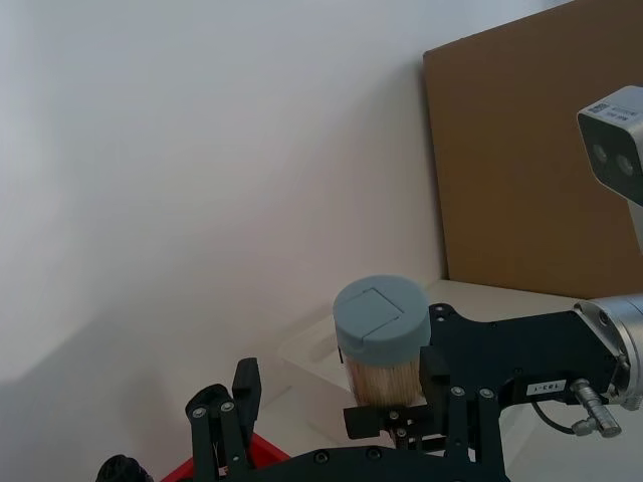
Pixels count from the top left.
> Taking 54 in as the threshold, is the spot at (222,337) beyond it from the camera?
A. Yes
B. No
B.
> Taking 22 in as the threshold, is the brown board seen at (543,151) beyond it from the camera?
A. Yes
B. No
A.
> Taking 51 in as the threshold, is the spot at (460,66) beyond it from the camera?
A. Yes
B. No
B.
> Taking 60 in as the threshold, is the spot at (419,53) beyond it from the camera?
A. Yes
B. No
B.
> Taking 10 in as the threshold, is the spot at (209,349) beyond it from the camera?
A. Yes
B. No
A.
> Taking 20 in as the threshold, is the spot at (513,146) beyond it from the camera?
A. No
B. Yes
B.
